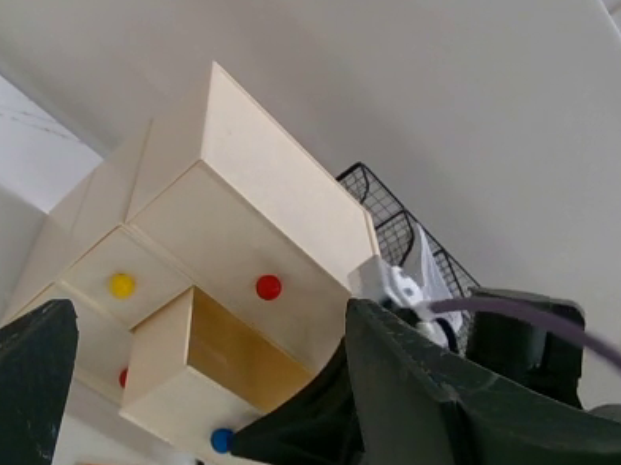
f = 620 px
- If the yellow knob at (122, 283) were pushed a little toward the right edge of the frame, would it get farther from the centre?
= no
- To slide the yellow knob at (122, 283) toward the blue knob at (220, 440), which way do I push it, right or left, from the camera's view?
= right
